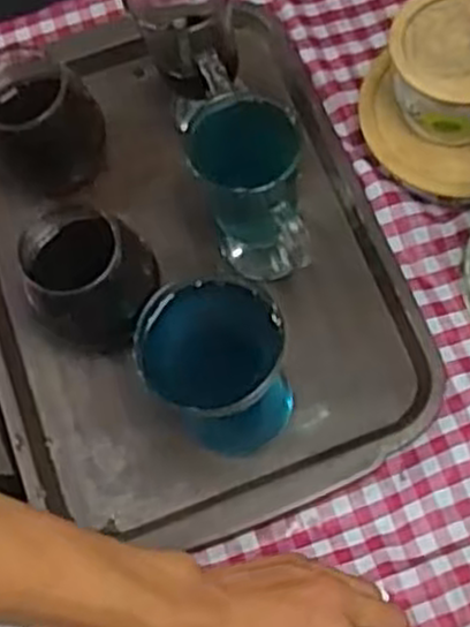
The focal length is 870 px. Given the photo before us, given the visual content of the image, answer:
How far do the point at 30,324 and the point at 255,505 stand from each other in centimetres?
22.9

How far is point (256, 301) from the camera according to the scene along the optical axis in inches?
21.13

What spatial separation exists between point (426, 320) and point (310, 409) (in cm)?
11.0

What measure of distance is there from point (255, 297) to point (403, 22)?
0.775 ft

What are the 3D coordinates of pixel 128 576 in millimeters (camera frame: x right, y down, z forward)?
(-48, 122, 408)

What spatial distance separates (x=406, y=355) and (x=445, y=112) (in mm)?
175

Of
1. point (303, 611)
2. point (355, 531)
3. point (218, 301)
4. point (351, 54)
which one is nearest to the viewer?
point (303, 611)

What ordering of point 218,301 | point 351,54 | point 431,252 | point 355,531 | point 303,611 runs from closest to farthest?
1. point 303,611
2. point 218,301
3. point 355,531
4. point 431,252
5. point 351,54

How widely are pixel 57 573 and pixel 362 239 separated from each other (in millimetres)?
372

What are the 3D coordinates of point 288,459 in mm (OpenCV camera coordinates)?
(39, 104, 618)

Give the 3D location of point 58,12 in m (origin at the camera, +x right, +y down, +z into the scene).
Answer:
(-0.150, -0.260, 0.777)

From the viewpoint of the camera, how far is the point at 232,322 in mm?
527

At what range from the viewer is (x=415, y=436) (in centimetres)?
60.1

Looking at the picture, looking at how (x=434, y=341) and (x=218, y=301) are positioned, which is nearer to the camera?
(x=218, y=301)

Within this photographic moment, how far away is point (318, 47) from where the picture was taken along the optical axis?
0.733 meters

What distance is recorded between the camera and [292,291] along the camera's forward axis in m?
0.666

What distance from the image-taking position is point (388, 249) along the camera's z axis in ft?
2.162

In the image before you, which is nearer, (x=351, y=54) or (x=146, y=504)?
(x=146, y=504)

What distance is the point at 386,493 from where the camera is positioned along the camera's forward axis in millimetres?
599

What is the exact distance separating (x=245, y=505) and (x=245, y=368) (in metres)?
0.128

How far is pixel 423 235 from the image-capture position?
0.657 m

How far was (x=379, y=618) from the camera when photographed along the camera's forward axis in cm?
45.3

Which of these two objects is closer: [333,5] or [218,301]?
[218,301]
